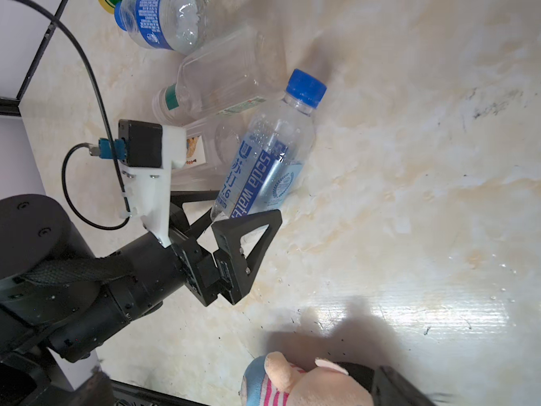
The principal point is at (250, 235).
Q: from the fingertips to the blue-labelled bottle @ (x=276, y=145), what's the x, y, z offset in centimeters? axes are x right, y up, z backward.
A: [3.0, 11.8, -14.0]
